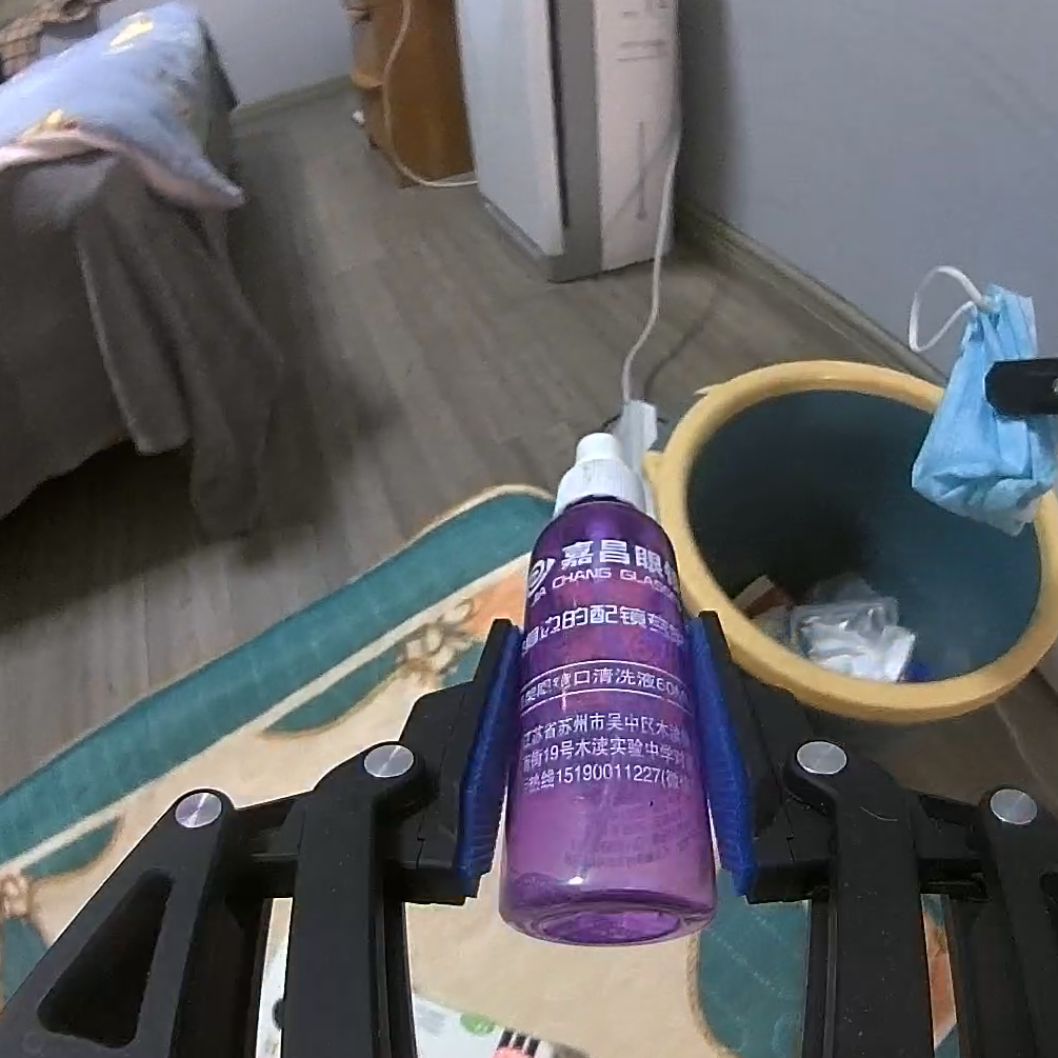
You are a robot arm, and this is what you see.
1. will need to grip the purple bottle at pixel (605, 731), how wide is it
approx. 2.8 cm
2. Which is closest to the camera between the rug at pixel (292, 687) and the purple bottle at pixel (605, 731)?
the purple bottle
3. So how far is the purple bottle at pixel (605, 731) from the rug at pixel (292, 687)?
approx. 27.5 cm
